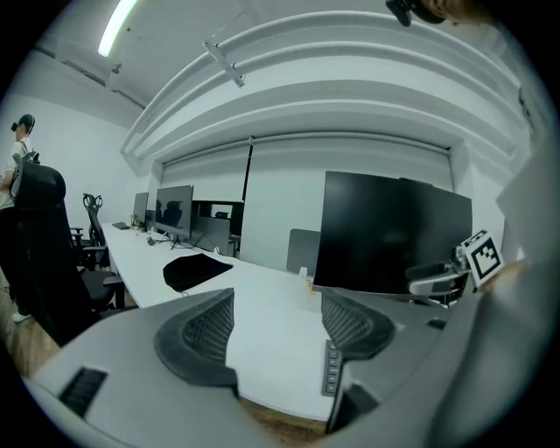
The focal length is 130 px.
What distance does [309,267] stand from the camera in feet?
2.185

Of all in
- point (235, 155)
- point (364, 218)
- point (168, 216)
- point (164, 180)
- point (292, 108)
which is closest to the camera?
point (364, 218)

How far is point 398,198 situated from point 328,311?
0.362 m

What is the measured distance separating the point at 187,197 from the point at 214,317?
97.7 cm

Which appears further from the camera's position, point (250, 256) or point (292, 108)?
point (250, 256)

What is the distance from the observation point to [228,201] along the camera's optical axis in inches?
46.61

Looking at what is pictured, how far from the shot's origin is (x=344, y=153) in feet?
2.851

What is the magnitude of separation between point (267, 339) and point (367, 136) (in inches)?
50.50

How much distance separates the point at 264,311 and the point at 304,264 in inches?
13.93

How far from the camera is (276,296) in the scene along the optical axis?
1.567 ft

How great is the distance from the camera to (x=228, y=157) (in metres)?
1.231

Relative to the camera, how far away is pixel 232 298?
0.088 meters

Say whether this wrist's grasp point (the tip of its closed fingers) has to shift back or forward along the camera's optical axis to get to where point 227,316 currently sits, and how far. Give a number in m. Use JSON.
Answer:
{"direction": "back", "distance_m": 0.032}

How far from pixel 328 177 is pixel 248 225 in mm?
886

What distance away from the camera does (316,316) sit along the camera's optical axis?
0.368 meters

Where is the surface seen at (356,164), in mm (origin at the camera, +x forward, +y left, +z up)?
(840, -559, 432)

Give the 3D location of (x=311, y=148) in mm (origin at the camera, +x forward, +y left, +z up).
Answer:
(949, -253, 593)

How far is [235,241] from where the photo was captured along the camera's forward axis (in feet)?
3.798

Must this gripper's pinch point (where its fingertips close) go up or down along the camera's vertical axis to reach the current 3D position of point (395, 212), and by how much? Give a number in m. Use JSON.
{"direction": "up", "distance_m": 0.082}

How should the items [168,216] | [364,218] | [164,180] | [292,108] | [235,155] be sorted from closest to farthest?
[364,218] → [292,108] → [168,216] → [235,155] → [164,180]

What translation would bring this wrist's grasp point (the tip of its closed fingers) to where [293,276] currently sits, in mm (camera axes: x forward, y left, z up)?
(562, -65, -233)

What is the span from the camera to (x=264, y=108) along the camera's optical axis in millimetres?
900

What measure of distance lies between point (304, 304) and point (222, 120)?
1633mm

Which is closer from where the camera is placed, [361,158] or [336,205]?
[336,205]

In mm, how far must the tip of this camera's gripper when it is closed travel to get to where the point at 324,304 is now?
34

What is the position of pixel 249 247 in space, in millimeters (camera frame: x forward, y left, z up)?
(1106, 257, -206)
